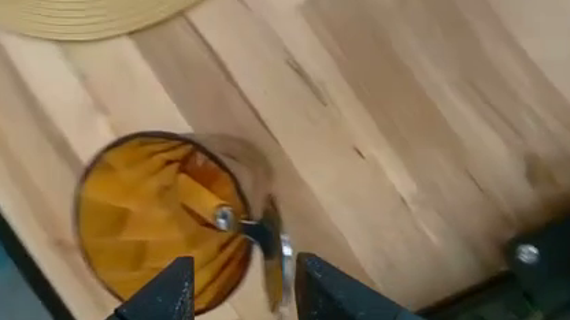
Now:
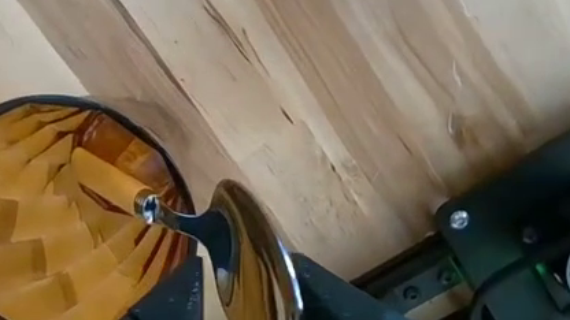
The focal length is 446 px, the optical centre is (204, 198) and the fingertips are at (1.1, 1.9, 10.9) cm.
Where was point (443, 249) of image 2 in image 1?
[513, 283]
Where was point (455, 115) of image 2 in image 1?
[527, 154]
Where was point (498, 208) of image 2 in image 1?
out of view
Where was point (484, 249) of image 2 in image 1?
[554, 283]
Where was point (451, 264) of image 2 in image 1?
[522, 299]
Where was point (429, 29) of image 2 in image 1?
[497, 76]
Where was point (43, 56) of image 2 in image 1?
[161, 103]
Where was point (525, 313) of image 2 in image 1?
out of view
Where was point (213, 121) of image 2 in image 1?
[293, 155]
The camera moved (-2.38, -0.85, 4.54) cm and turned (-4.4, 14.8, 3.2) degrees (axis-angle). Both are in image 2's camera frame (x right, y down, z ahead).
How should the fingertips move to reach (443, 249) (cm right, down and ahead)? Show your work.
Match in image 1: (513, 283)
Lens distortion: small
Corrected for the turn = (513, 283) rotated by (4.4, -14.8, -3.2) degrees = (366, 227)
Shift in x = 366 - 443 = -77 px
Pixels from centre = 366 - 204 = 162 px
Depth = (focal length * move right - pixels from centre * move ahead) / shift = (446 * (-2.38) - 162 * 4.54) / (-77) = (-1061.48 - 735.48) / (-77) = -1796.96 / (-77) = 23.3 cm
Right of the camera: about 12.6 cm
Down from the camera: about 2.7 cm
Offset = (right, down, depth) - fingertips = (12.6, 2.7, 23.3) - (1.1, 1.9, 10.9) = (11.5, 0.8, 12.4) cm
Between the fingers? no
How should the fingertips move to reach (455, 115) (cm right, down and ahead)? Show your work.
Match in image 1: (527, 154)
Lens distortion: small
Corrected for the turn = (527, 154) rotated by (4.4, -14.8, -3.2) degrees = (375, 114)
Shift in x = 375 - 455 = -80 px
Pixels from centre = 375 - 204 = 171 px
Depth = (focal length * move right - pixels from centre * move ahead) / shift = (446 * (-2.38) - 171 * 4.54) / (-80) = (-1061.48 - 776.34) / (-80) = -1837.82 / (-80) = 23.0 cm
Right of the camera: about 13.1 cm
Down from the camera: about -4.3 cm
Offset = (right, down, depth) - fingertips = (13.1, -4.3, 23.0) - (1.1, 1.9, 10.9) = (12.0, -6.2, 12.1) cm
Between the fingers? no
